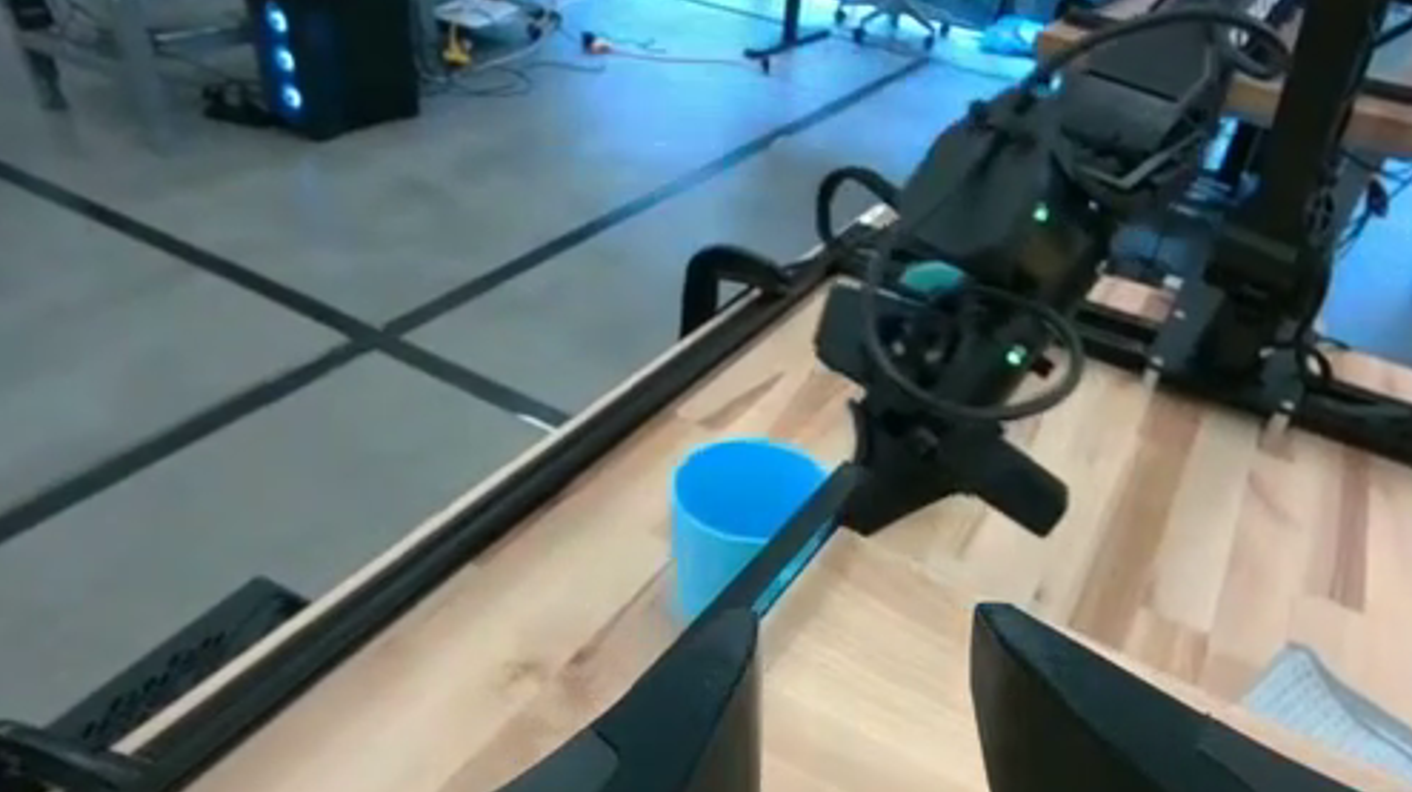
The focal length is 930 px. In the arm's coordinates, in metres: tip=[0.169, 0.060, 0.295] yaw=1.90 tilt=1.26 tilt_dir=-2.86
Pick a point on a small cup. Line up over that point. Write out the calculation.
Small cup: pixel (747, 478)
Going straight down, the gripper lands: below the picture
Error right in the picture ≈ 0.006 m
Error up in the picture ≈ 0.333 m
Picture right, in the arm's axes = (cos(yaw), sin(yaw)) = (cos(1.90), sin(1.90)) = (-0.323, 0.946)
Picture up, in the arm's axes = (-sin(yaw), cos(yaw)) = (-0.946, -0.323)
Move = error right * picture right + error up * picture up = 0.006 * (-0.323, 0.946) + 0.333 * (-0.946, -0.323) = (-0.317, -0.102) m
Target = tip + move = (0.169, 0.060) + (-0.317, -0.102) = (-0.148, -0.042) m
Length of the move = sqrt((-0.317)^2 + (-0.102)^2) = 0.333 m
Lined up to begin with (within 0.02 m)? 0.333 >= 0.02, so no
